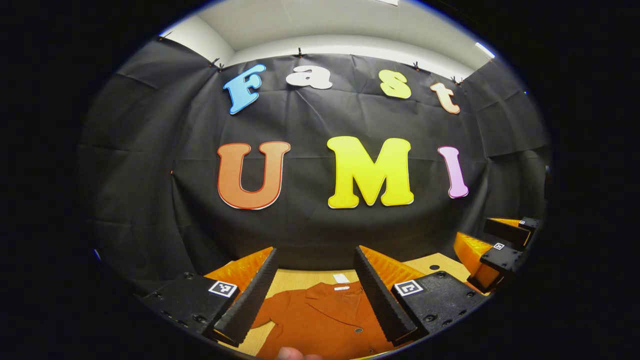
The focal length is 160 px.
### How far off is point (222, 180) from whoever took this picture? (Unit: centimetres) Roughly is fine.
56

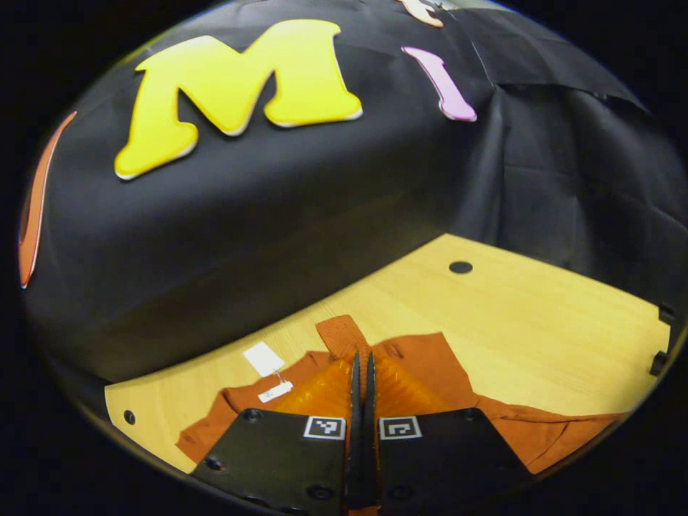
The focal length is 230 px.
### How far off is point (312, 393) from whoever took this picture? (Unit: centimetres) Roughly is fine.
9

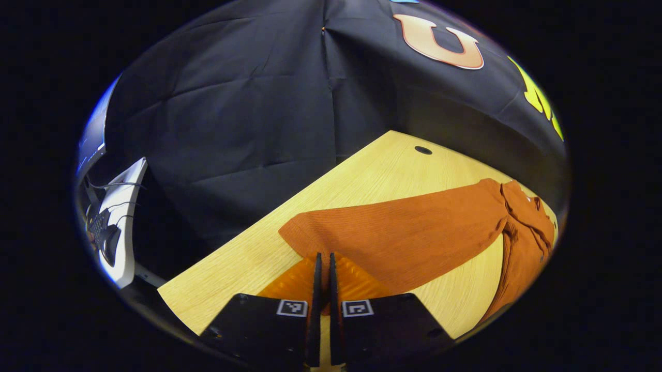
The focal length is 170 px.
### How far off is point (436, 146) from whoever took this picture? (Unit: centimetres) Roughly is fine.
44

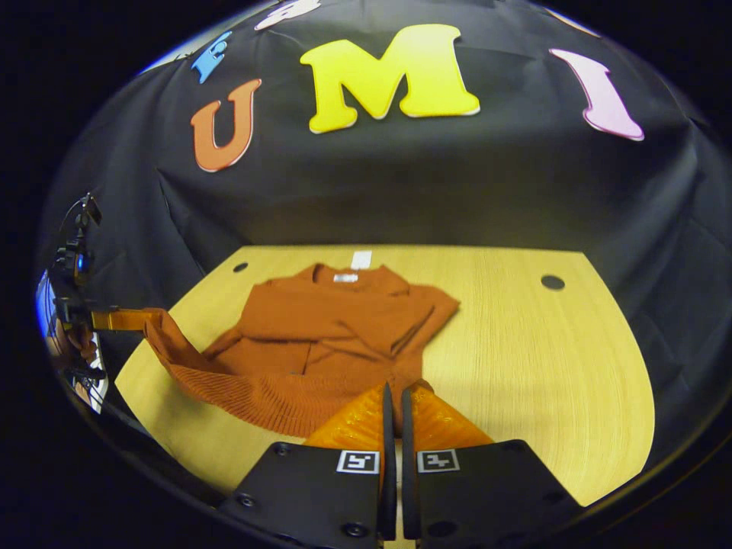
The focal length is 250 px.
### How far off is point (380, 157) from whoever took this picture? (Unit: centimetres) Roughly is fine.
45

